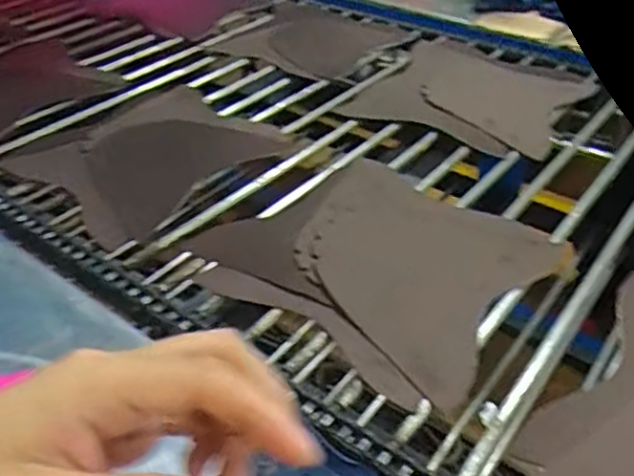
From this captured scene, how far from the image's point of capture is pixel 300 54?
1244mm

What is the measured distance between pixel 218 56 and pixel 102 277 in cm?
63.3

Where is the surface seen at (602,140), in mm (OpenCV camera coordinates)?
(395, -135, 848)

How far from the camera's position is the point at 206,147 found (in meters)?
0.804

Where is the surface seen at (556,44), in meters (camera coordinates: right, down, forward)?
(0.417, -0.337, 1.070)

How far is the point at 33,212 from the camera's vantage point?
711mm

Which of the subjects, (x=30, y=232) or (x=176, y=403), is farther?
(x=30, y=232)

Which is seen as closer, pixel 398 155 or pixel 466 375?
pixel 466 375

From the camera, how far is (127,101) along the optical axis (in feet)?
3.087

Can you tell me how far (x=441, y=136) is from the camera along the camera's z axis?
86.1 cm

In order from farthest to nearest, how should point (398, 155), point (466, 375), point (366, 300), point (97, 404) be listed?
point (398, 155) > point (366, 300) > point (466, 375) > point (97, 404)

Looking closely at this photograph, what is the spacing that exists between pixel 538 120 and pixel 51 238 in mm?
665

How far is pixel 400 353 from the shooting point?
1.798 ft

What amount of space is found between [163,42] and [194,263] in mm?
615

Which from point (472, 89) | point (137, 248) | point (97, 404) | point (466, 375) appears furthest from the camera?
point (472, 89)

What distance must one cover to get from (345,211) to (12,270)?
14.09 inches

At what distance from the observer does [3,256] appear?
2.106 ft

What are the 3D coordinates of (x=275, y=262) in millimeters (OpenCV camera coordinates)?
(-44, 26, 649)

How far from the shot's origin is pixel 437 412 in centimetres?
51.3

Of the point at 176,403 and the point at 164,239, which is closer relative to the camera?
the point at 176,403

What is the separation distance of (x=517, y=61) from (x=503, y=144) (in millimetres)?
302

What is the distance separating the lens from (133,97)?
3.208 ft
